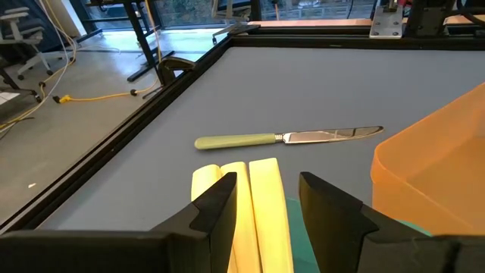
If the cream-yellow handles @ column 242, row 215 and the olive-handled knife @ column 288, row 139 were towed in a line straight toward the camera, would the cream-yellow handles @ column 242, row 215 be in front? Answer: Yes.
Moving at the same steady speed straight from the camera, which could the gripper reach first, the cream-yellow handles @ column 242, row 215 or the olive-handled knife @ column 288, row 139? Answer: The cream-yellow handles.
